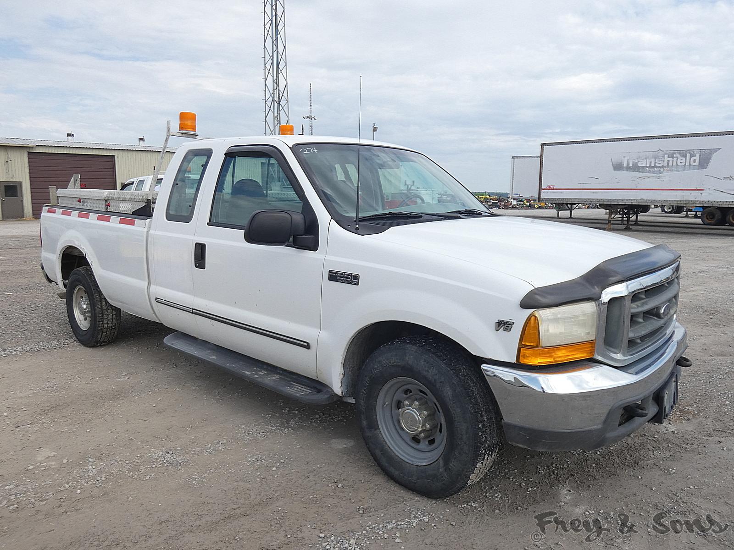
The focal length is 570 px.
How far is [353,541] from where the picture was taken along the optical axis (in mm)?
2654

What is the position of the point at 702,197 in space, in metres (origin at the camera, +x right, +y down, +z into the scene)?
(12.30, -2.85, 20.81)

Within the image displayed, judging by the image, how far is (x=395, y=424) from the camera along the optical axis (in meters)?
3.15

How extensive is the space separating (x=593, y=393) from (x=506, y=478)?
975mm

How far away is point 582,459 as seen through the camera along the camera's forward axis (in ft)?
11.3

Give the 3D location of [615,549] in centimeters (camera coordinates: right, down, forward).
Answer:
(114, 126, 259)

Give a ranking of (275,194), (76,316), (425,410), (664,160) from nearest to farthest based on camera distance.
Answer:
(425,410) → (275,194) → (76,316) → (664,160)

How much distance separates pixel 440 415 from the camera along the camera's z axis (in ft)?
9.61

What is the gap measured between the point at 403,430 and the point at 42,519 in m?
1.87

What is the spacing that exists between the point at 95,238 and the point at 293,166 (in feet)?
8.78

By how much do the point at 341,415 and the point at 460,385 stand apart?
1.61 meters

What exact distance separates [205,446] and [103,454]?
604mm

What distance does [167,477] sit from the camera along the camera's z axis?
3.22 metres

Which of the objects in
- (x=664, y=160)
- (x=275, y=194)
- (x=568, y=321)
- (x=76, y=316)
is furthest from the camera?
(x=664, y=160)

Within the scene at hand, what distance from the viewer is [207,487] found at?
122 inches

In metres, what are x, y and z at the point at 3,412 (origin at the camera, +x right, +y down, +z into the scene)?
(-2.62, 0.99, 4.08)

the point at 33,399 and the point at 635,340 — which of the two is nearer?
the point at 635,340

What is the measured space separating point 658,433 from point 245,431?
275 cm

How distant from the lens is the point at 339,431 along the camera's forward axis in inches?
151

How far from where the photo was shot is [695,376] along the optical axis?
4.85 metres

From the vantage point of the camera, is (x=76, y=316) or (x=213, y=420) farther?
(x=76, y=316)

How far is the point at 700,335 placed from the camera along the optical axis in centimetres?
613

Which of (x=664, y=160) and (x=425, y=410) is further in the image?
(x=664, y=160)
